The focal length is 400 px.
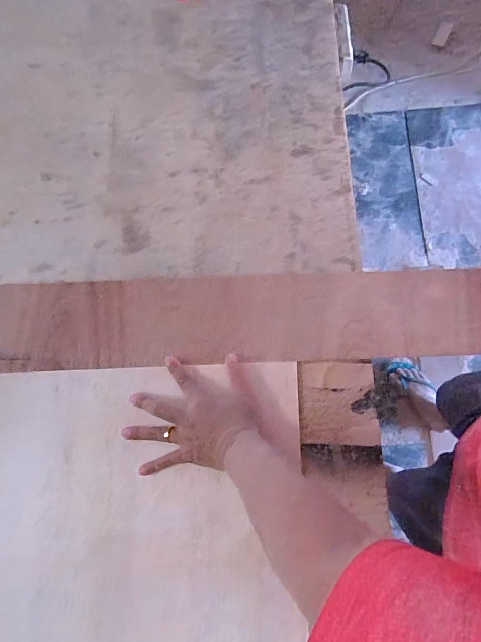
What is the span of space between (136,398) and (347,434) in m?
0.308

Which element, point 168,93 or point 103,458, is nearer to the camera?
point 103,458

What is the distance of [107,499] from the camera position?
590 mm

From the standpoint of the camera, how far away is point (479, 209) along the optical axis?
4.599 ft

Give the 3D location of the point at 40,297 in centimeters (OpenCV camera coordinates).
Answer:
(-30.2, -3.6, 66.3)

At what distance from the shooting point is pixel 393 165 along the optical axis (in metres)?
1.499

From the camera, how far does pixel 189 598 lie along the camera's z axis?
21.24 inches

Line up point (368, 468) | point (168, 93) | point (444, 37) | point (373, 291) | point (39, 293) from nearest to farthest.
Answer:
point (368, 468)
point (373, 291)
point (39, 293)
point (168, 93)
point (444, 37)

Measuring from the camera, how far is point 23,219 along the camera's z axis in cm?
72.0

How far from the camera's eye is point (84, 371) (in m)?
0.617

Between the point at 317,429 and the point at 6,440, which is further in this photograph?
the point at 6,440

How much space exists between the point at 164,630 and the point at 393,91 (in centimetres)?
183.2

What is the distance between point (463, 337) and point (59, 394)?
606 mm

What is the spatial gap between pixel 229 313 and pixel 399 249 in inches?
40.72

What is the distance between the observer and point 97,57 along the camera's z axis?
0.794 metres

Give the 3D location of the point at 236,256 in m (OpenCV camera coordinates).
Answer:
(-0.001, -0.103, 0.641)

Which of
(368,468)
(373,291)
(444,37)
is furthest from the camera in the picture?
(444,37)

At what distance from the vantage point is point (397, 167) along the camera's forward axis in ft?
4.908

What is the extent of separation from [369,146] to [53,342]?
4.593 feet

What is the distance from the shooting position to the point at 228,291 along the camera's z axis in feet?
2.067

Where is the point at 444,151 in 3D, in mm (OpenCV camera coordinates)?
(809, -665, 1471)

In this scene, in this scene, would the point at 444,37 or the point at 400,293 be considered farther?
the point at 444,37

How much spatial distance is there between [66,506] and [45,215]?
1.509ft
